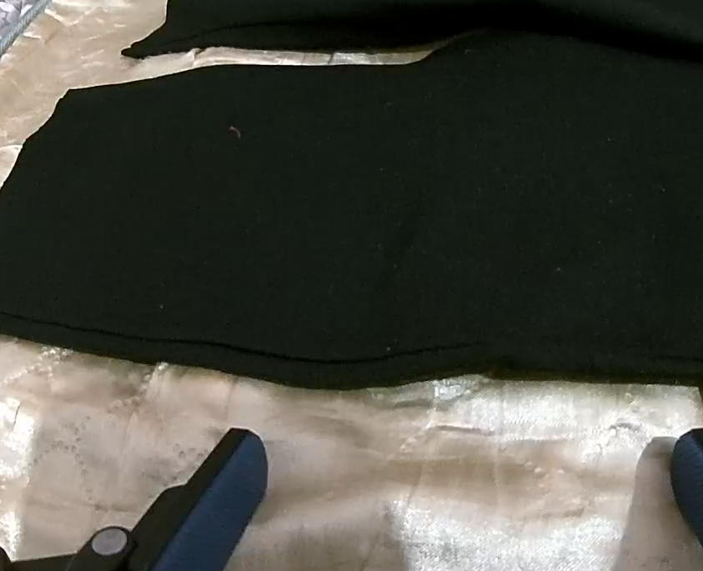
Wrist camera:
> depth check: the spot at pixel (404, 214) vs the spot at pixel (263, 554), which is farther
the spot at pixel (404, 214)
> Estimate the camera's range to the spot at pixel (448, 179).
15.9 cm
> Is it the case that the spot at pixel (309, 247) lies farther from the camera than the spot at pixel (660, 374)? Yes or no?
yes
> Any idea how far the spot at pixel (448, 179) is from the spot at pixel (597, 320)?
7.0 cm
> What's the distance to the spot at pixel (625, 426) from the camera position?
10.0 cm
